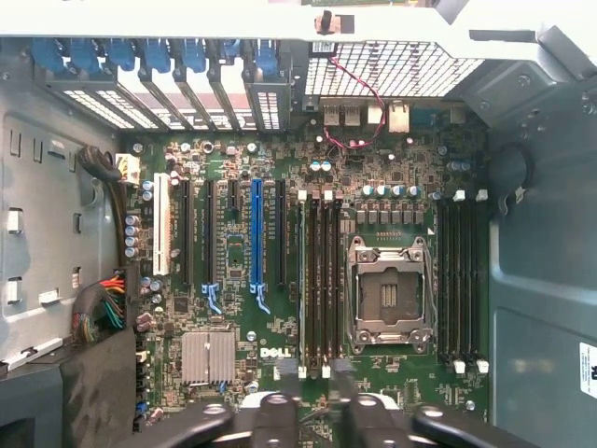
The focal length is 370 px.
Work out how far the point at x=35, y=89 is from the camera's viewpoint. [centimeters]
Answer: 21.7 centimeters.
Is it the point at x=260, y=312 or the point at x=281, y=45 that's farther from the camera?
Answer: The point at x=260, y=312.
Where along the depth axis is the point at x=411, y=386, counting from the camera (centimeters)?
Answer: 32.6 centimeters.
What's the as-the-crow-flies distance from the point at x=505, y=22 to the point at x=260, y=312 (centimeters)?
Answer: 26.7 centimeters.
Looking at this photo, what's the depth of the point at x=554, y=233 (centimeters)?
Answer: 25.4 centimeters.
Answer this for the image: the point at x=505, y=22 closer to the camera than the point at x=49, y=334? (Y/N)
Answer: Y.
